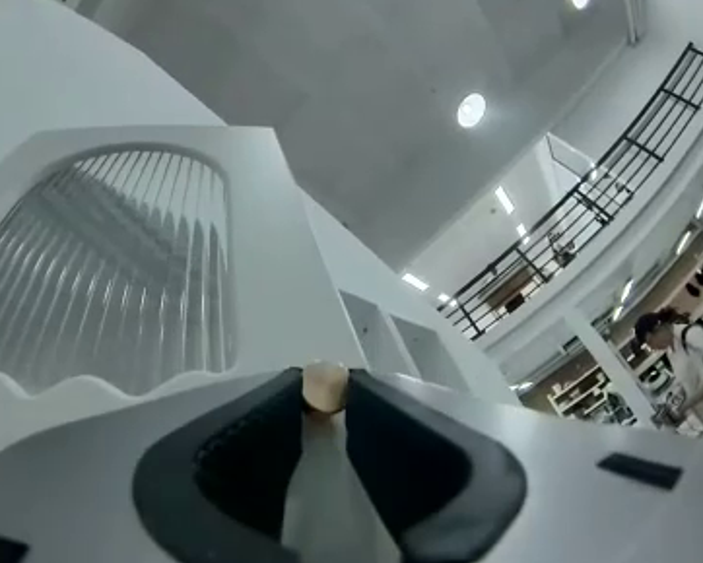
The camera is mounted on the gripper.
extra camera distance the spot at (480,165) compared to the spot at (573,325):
2.02 metres
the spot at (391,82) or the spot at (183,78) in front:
The spot at (183,78)
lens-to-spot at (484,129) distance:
5.13 metres
